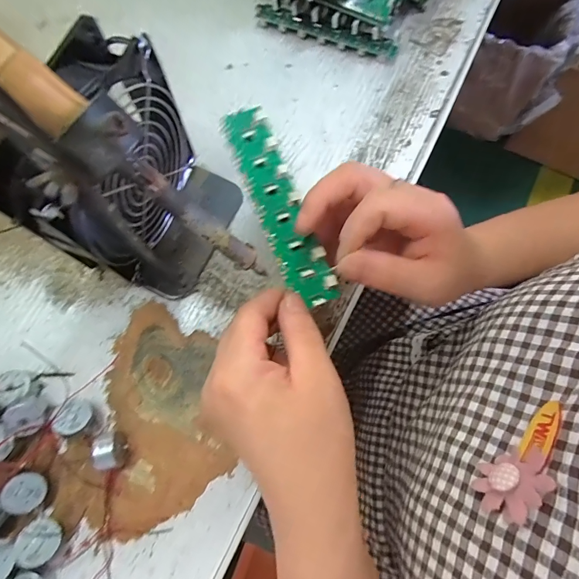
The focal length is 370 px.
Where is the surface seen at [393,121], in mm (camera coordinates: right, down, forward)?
(93, -150, 329)

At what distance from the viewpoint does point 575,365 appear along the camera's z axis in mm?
195

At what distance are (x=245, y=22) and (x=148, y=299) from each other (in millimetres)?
280

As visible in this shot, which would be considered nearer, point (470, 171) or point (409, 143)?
point (409, 143)

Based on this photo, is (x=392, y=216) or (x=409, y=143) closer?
(x=392, y=216)

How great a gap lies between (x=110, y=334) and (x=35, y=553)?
0.458 feet

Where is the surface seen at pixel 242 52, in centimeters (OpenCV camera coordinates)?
(-4.4, -22.3, 34.7)

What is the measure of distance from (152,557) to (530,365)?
10.40 inches

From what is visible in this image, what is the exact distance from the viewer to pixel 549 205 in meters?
0.309

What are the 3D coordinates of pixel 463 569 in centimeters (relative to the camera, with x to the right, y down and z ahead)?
(8.4, 13.5, 17.8)

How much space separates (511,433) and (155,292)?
253 mm

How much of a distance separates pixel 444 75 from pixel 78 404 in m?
0.411

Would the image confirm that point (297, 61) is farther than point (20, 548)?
Yes

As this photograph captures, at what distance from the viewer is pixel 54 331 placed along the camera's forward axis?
27.7cm

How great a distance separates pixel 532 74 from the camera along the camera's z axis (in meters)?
0.843

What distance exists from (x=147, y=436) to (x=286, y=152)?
250 mm

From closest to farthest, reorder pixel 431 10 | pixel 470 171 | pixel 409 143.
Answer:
pixel 409 143, pixel 431 10, pixel 470 171

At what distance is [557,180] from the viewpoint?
109.1 cm

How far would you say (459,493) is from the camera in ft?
0.654

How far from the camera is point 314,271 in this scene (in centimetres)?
23.2

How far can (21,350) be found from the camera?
27.5 centimetres

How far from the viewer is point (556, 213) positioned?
302 mm

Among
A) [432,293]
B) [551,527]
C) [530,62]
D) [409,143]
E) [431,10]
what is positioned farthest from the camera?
[530,62]
